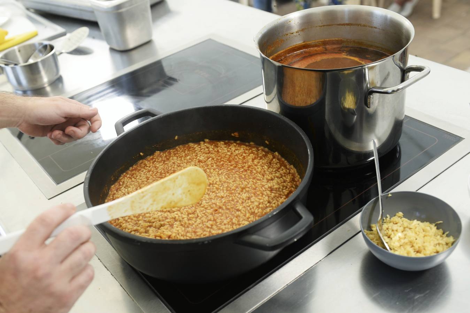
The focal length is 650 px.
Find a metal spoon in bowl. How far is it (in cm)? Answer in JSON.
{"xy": [379, 196], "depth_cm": 97.4}
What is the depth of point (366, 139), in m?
1.075
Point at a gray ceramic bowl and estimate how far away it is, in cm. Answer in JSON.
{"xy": [412, 212], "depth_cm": 98.3}
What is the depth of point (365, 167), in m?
1.132
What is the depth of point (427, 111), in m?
1.252
